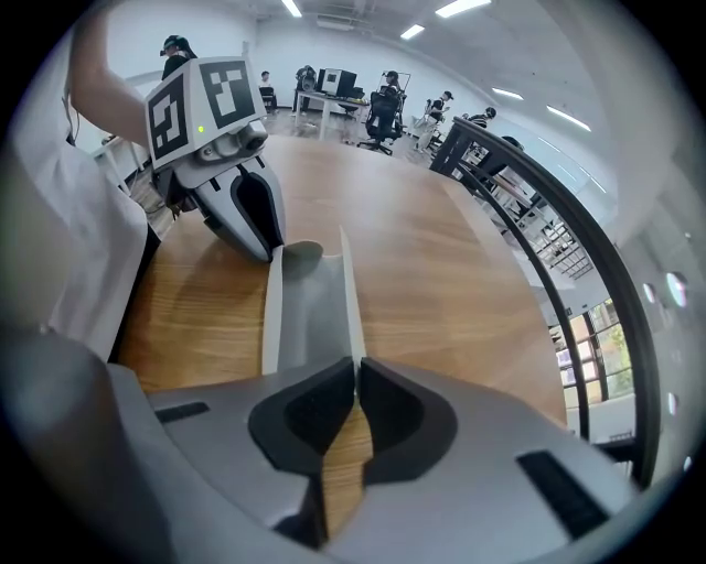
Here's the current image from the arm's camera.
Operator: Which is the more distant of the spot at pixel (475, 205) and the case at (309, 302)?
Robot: It's the spot at pixel (475, 205).
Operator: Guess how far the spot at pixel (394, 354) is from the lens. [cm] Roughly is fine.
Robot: 17 cm.
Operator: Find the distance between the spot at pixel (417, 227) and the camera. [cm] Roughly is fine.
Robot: Roughly 30 cm from the viewpoint.
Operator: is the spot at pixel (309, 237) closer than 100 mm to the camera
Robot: nope
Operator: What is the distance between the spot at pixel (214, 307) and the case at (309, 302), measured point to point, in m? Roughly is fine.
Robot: Estimated: 0.10 m.
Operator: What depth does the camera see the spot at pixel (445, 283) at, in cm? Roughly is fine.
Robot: Looks like 24 cm.
